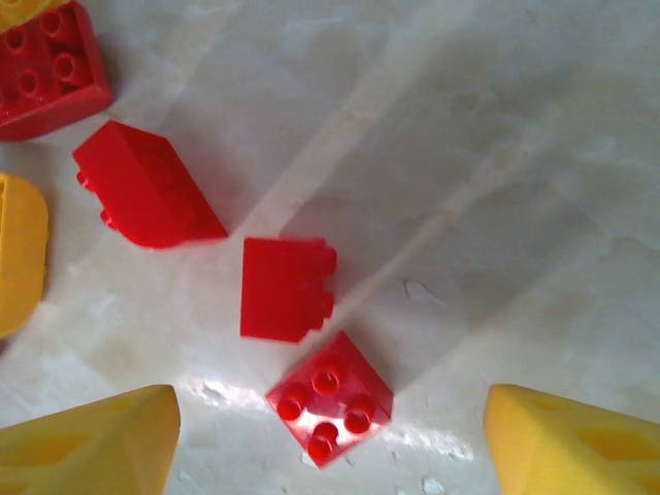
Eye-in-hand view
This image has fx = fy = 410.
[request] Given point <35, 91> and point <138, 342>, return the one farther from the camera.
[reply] point <138, 342>
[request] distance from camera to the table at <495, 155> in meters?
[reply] 0.137
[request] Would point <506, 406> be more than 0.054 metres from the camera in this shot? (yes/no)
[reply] Yes.
